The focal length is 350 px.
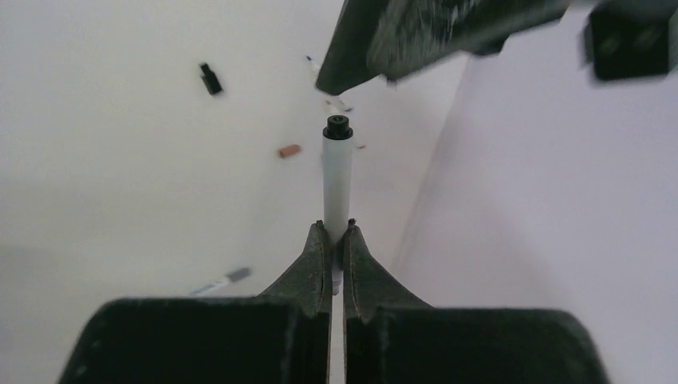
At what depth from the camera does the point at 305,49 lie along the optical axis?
1.533 ft

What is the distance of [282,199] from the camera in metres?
0.498

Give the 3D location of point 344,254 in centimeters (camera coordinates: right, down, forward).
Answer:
(0.1, 1.9, 10.7)

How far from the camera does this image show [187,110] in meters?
0.375

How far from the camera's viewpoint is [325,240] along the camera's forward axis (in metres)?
0.121

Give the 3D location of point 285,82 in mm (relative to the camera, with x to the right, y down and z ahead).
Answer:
(-75, -145, 456)

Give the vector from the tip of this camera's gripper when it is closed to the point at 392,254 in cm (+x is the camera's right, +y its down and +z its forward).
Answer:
(11.2, 11.7, 59.8)

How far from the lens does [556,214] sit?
2.023ft

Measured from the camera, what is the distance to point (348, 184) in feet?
0.393

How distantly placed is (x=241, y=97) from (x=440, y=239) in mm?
504

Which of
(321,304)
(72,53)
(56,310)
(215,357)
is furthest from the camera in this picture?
(56,310)

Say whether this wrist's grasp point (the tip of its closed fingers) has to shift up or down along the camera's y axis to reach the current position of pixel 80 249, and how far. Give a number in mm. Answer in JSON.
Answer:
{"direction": "down", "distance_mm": 39}

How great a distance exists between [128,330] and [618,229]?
0.708m

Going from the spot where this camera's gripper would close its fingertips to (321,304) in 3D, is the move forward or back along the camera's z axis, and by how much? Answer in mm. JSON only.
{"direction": "back", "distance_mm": 78}

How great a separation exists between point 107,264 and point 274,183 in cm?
21.4

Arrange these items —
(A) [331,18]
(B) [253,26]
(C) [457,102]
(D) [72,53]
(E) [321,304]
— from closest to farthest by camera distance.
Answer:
(E) [321,304] < (D) [72,53] < (B) [253,26] < (A) [331,18] < (C) [457,102]

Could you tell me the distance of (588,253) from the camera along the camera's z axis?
57.2 centimetres

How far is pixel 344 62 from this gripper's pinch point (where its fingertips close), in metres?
0.090

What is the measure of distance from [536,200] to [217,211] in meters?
0.561

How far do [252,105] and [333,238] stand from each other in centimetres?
34.6

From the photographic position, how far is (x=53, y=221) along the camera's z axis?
1.023ft

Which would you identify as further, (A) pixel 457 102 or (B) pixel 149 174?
(A) pixel 457 102

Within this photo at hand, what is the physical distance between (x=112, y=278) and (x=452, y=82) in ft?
2.351

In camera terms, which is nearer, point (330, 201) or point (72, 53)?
point (330, 201)

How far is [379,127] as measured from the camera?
24.32 inches

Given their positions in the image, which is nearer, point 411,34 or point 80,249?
point 411,34

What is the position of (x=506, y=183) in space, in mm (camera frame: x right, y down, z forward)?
(327, -17, 683)
